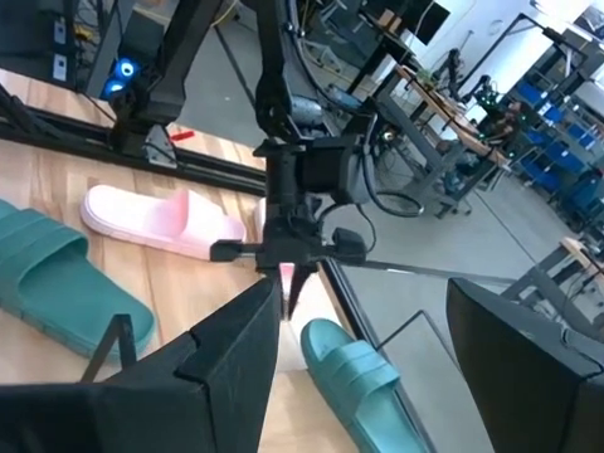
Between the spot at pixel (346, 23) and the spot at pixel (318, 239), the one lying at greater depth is the spot at pixel (346, 23).
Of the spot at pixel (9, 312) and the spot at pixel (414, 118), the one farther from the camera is the spot at pixel (414, 118).
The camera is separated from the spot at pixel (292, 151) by 0.49 m.
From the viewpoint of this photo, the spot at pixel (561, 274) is 2.87 m away.
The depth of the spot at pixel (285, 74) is 0.46 m.
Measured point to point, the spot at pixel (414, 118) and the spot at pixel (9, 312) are 3.87 m apart.
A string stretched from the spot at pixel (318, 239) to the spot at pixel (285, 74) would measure 0.19 m.
